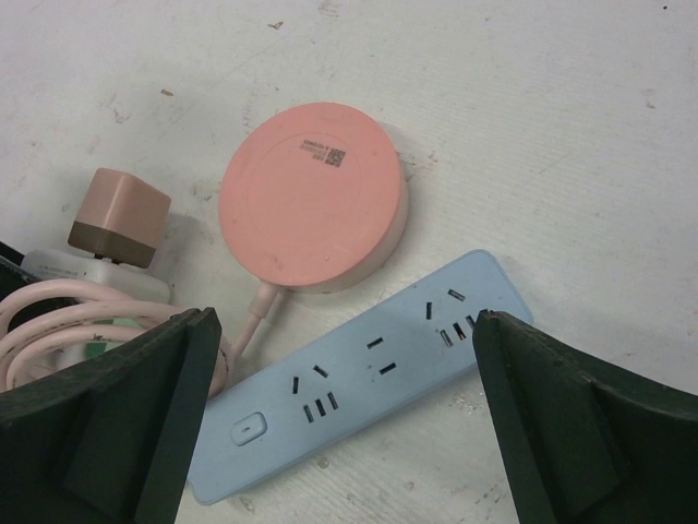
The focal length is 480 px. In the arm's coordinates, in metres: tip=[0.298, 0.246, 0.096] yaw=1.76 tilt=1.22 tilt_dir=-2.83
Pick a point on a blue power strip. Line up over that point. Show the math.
Blue power strip: at (390, 355)
Going straight down, the gripper lands at: (392, 349)
Gap right in the image ≈ -0.001 m
Gap up in the image ≈ -0.003 m
Image right, in the arm's axes = (cos(yaw), sin(yaw)) = (cos(1.76), sin(1.76)) = (-0.188, 0.982)
Image up, in the arm's axes = (-sin(yaw), cos(yaw)) = (-0.982, -0.188)
Move = gap right × image right + gap up × image up = -0.001 × (-0.188, 0.982) + (-0.003) × (-0.982, -0.188) = (0.003, 0.000) m
Goal = tip + move = (0.298, 0.246) + (0.003, 0.000) = (0.301, 0.246) m
Distance to move = √(0.003² + 0.000²) = 0.003 m
Already lined up (within 0.02 m)? 0.003 < 0.02, so yes
